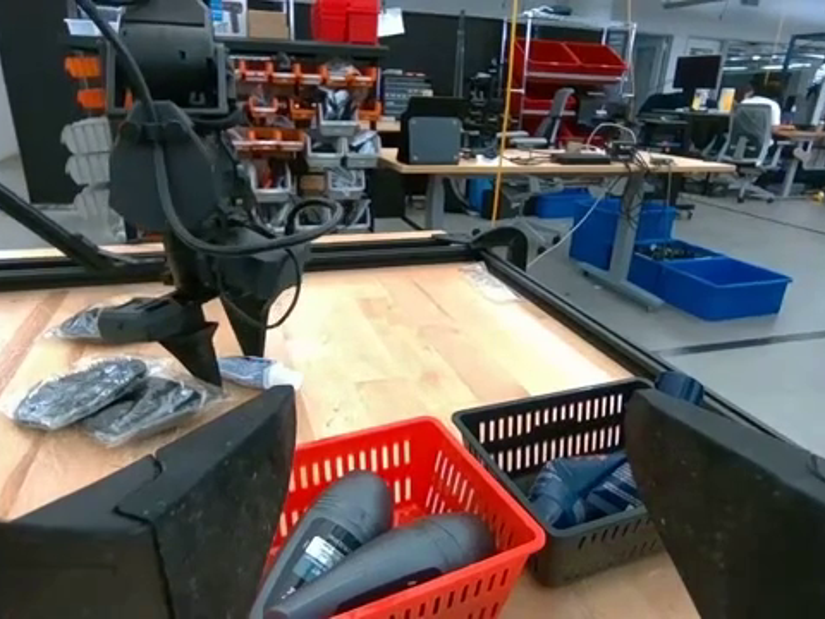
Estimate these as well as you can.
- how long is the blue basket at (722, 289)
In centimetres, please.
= 63.9
